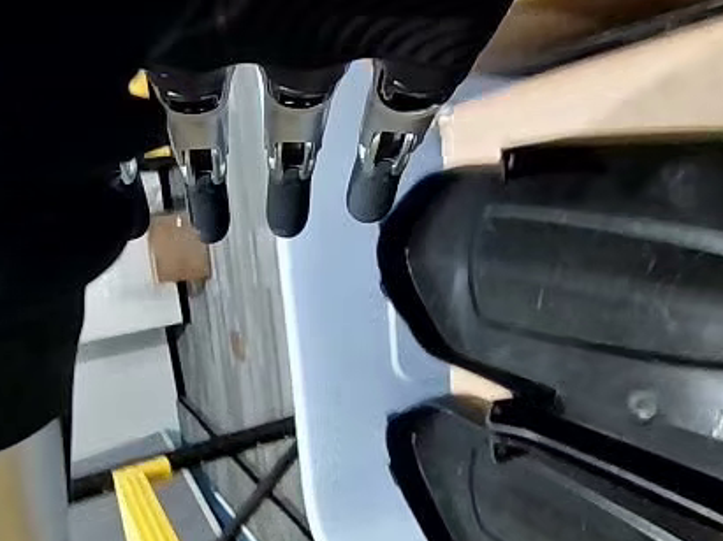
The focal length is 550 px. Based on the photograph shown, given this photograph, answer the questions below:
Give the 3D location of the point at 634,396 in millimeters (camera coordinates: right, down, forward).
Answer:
(134, 65, 305)

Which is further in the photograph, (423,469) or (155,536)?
(155,536)

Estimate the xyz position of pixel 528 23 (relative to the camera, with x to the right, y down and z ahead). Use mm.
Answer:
(80, -121, 310)

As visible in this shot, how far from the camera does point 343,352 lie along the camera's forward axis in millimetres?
449

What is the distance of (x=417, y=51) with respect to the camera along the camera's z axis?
0.086m

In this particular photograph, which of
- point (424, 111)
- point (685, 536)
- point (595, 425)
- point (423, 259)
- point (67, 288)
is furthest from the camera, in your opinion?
point (423, 259)

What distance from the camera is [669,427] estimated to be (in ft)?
0.956

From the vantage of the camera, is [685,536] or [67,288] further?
[685,536]

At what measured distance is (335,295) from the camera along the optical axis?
0.435m

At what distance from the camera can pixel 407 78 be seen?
111 millimetres

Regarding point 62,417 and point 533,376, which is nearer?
point 62,417

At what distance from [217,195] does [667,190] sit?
21.9cm

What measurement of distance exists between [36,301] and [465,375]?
0.381m

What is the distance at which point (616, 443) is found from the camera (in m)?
0.302

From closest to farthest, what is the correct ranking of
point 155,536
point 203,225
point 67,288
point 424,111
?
point 67,288 → point 424,111 → point 203,225 → point 155,536

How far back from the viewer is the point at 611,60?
12.00 inches

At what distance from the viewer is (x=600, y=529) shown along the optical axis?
0.305m

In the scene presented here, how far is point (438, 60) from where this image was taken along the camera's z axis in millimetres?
91

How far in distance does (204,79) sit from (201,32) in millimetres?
52

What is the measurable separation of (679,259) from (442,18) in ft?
0.797

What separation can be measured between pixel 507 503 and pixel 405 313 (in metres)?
0.145

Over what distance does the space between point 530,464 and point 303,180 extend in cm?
25.1

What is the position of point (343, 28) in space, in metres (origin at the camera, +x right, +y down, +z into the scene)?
(-0.003, -0.031, 0.077)
